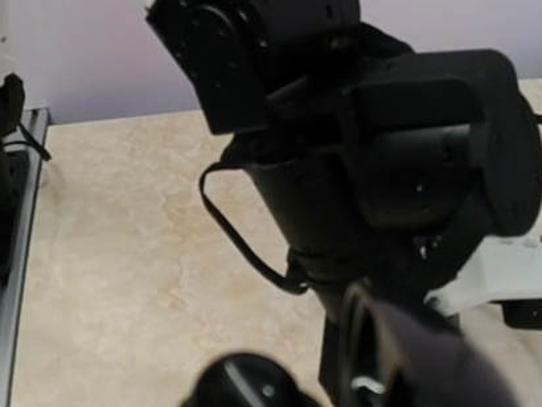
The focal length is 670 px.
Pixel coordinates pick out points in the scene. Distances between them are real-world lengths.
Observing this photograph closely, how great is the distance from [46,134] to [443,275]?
1.884 ft

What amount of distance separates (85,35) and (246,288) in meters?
0.407

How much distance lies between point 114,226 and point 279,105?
1.137 ft

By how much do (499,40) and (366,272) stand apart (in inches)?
26.81

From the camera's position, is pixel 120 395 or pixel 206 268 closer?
pixel 120 395

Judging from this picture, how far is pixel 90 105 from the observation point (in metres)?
0.802

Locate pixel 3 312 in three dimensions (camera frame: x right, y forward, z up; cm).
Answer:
(-20.1, 48.4, -8.4)

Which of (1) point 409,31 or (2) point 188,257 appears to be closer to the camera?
(2) point 188,257

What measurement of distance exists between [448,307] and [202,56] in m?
0.168

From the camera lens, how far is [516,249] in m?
0.323

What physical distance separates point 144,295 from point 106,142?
25.9 centimetres

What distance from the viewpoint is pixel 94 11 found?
74.0cm

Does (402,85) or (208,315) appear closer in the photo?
(402,85)

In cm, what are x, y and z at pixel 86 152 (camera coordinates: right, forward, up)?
(-19.4, 69.1, 5.3)

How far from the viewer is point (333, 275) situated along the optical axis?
30.8cm

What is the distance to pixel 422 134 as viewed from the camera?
0.245 m

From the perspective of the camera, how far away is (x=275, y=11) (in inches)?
9.97

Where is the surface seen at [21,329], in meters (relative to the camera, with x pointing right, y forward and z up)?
(-0.181, 0.471, -0.093)

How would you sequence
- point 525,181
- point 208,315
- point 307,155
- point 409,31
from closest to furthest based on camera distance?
1. point 525,181
2. point 307,155
3. point 208,315
4. point 409,31

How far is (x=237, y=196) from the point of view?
0.620 metres

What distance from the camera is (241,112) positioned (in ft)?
0.889

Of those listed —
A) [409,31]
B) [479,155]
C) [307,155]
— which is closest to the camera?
[479,155]

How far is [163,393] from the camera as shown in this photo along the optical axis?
1.396 ft
